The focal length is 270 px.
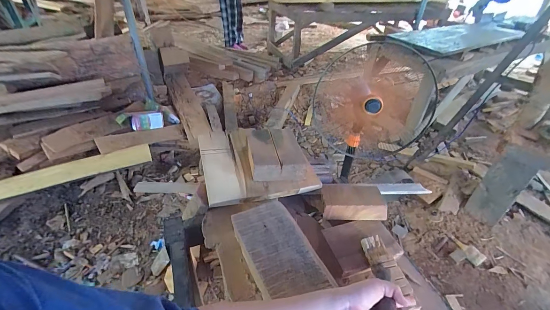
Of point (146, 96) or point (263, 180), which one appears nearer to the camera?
point (263, 180)

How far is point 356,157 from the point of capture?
2.04m

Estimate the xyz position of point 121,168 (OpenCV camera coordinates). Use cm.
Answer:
(-105.4, 9.2, 186.1)

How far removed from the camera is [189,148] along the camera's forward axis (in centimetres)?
218.9

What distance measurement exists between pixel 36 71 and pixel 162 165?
1051 mm

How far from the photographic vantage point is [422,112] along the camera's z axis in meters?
2.03

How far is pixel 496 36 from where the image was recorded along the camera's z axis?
7.065 feet

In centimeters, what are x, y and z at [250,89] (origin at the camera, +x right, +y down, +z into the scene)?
(-26.2, -70.1, 288.6)

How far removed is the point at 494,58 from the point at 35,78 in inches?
134.68

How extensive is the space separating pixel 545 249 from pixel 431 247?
660 mm

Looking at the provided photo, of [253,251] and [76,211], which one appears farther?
[76,211]

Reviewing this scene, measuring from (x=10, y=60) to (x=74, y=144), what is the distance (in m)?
0.60

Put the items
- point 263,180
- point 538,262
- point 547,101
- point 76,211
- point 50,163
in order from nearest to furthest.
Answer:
point 263,180
point 547,101
point 538,262
point 76,211
point 50,163

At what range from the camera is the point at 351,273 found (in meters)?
0.56

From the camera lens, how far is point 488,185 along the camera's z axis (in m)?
1.52

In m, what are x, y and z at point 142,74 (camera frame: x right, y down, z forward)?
(-1.166, -0.708, 2.388)

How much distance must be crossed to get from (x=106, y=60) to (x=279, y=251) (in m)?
2.47

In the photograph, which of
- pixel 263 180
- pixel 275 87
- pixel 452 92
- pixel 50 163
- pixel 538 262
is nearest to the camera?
pixel 263 180

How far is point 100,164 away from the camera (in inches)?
72.77

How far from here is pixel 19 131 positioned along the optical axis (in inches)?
74.15

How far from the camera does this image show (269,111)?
2565 mm

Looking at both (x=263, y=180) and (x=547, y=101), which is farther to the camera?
(x=547, y=101)

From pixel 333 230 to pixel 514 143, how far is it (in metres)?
1.10
